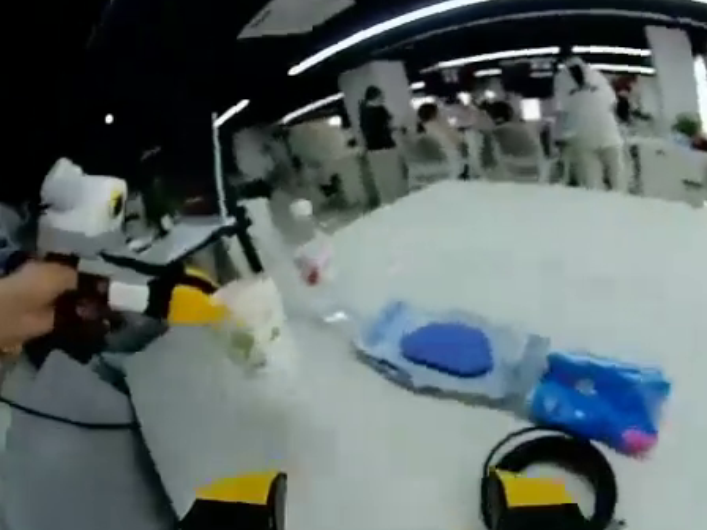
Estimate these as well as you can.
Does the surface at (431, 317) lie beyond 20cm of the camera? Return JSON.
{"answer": true}
